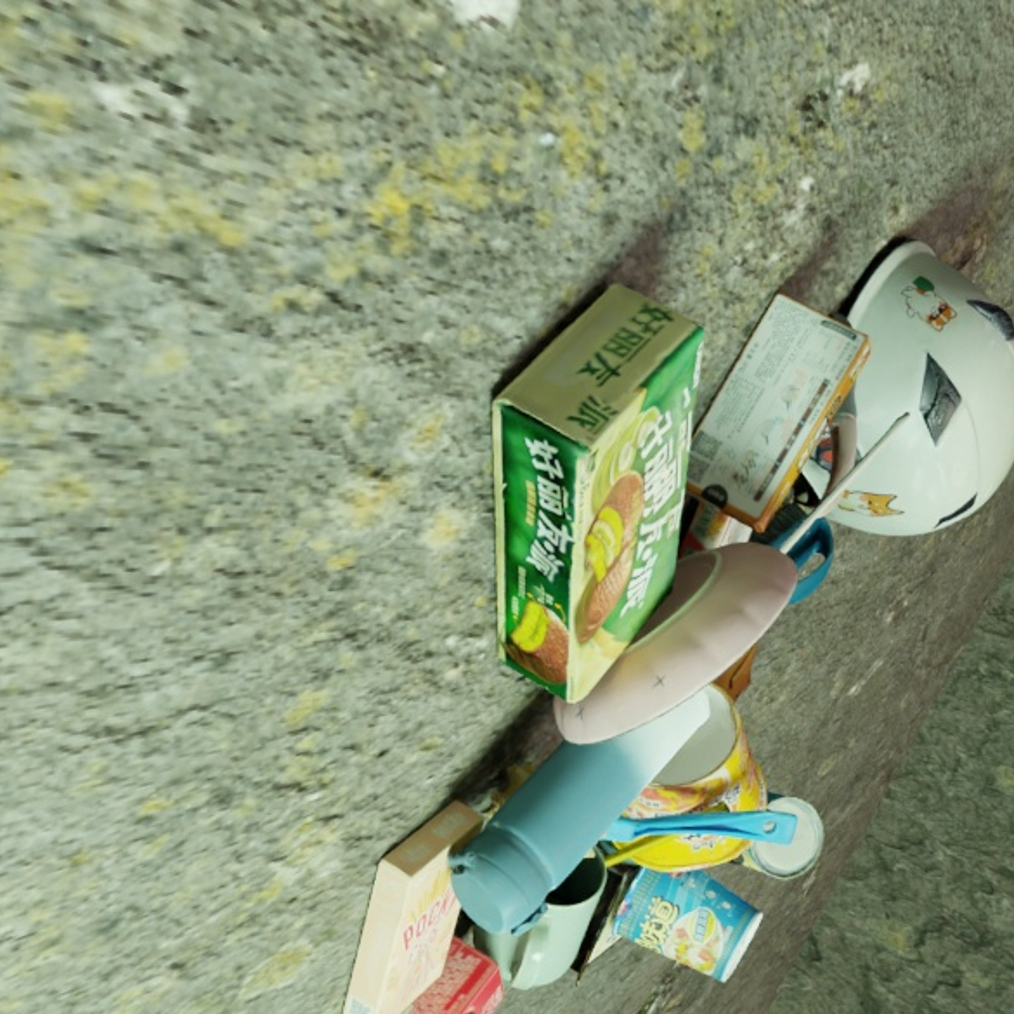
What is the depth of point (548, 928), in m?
1.14
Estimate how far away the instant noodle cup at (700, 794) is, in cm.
127.0
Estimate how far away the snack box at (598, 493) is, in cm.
91.2
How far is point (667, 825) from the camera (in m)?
1.13
